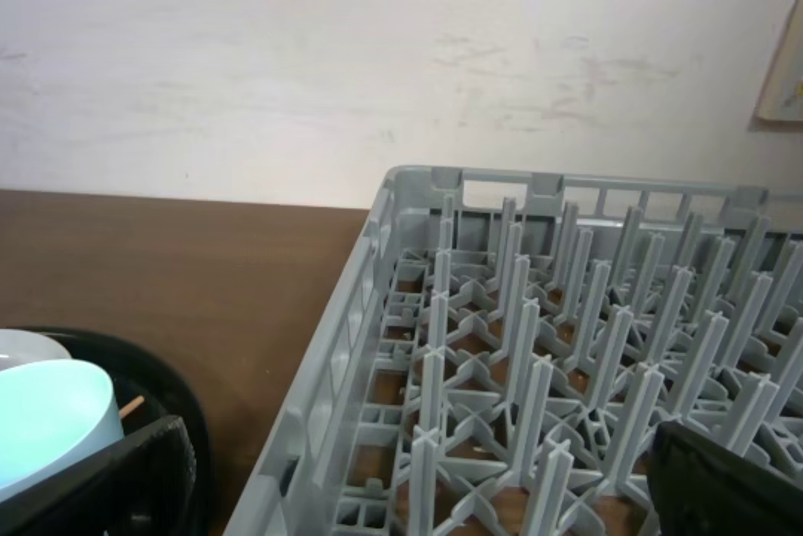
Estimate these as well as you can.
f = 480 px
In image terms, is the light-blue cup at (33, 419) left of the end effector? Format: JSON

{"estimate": true}

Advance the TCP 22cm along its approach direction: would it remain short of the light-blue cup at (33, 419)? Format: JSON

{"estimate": false}

